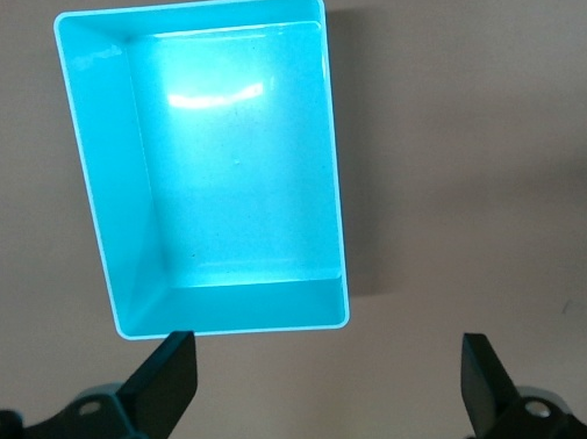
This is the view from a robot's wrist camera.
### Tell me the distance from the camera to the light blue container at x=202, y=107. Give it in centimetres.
50.9 centimeters

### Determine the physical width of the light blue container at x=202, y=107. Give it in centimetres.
25.3 centimeters

